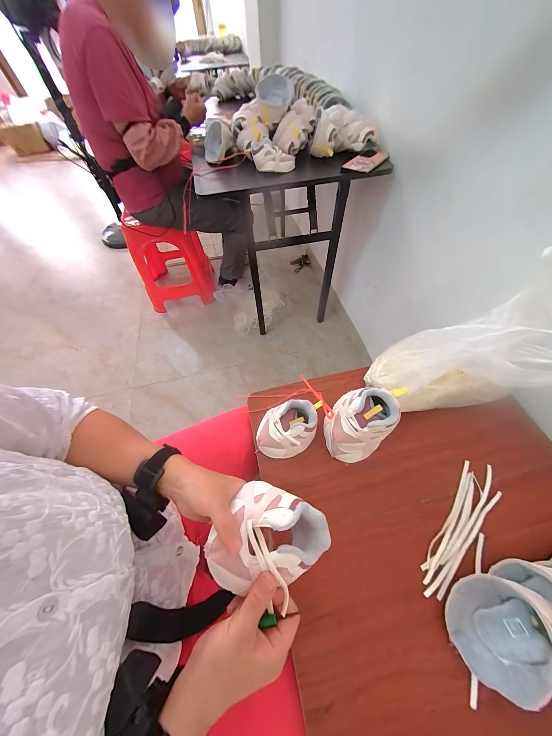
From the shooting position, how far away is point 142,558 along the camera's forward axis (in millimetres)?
315

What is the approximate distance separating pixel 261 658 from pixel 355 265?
1.356m

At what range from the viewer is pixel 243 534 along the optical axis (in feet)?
0.882

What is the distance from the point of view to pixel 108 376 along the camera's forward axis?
49.30 inches

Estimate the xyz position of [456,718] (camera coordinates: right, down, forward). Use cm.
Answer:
(23.3, 45.3, 31.0)

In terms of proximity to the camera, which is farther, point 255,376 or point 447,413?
point 255,376

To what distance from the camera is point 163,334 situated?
55.85 inches

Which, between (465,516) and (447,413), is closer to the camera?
(465,516)

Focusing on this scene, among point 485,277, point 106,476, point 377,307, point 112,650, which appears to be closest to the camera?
point 112,650

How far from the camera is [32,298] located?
5.690ft

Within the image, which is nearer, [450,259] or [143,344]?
[450,259]

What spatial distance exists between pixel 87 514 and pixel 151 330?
4.496 ft

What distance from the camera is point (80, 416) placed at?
33.7 centimetres

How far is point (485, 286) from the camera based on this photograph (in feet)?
3.082

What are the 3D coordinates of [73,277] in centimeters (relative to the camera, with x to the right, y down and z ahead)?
(-150.1, -67.1, 178.1)

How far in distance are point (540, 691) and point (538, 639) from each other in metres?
0.053

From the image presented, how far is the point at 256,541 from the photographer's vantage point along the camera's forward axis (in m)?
0.267

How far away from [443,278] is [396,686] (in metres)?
1.215

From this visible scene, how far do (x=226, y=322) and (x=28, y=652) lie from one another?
131.5 cm

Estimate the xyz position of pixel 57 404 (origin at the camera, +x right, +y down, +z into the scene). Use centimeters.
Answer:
(-28.9, 4.8, 31.8)

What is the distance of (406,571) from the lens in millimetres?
383

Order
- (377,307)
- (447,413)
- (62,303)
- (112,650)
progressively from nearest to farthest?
(112,650) < (447,413) < (377,307) < (62,303)

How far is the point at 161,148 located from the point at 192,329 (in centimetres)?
79.3
